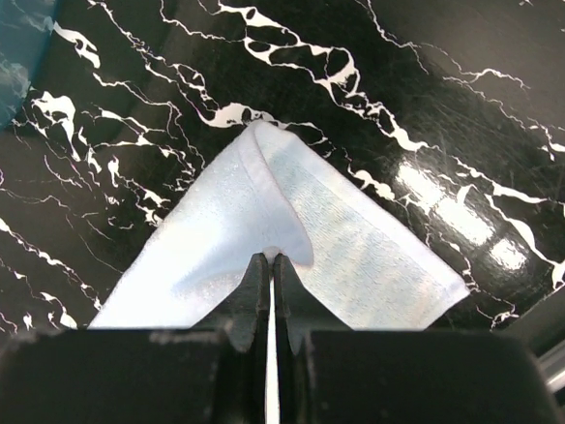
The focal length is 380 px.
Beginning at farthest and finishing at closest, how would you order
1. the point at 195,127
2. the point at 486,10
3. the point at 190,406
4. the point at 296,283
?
the point at 195,127 > the point at 486,10 > the point at 296,283 > the point at 190,406

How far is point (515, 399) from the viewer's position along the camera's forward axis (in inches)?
1.21

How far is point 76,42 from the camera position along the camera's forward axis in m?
0.268

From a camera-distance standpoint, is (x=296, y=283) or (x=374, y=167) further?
(x=374, y=167)

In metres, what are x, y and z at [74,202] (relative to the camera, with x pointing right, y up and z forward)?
(-0.169, 0.007, 0.304)

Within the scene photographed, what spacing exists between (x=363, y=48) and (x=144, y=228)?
20.3 cm

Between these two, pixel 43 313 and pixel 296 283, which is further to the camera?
pixel 43 313

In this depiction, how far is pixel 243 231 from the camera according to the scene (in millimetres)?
235

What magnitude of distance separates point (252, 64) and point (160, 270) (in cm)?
15.1

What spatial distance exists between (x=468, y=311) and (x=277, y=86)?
0.194 metres

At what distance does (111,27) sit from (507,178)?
0.276 m

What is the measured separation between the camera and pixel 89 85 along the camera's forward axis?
0.901ft

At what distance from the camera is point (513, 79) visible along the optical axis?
0.693 feet

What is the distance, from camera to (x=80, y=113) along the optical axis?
0.926 ft

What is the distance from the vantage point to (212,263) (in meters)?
0.241

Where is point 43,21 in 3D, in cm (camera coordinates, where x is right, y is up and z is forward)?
(-16.2, 12.8, 25.1)

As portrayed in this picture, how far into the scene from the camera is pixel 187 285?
0.249 meters

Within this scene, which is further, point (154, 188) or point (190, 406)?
point (154, 188)

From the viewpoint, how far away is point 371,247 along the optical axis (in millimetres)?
254

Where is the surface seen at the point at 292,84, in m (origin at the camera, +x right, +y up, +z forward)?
(0.006, 0.080, 0.240)

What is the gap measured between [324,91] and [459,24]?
0.082 m

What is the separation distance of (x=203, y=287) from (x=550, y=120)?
22.6 centimetres

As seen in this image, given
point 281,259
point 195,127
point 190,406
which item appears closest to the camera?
point 190,406
